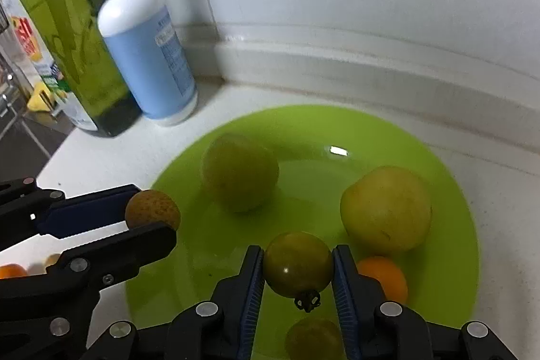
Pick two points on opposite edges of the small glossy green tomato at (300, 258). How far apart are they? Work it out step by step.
True size ~ 2.8 cm
Edge pixels: (283, 297), (312, 234)
Apparent size = sqrt((312 - 283)**2 + (297 - 234)**2) = 69 px
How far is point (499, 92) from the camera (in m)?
0.19
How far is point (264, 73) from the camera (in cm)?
27.2
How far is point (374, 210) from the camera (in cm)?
14.3
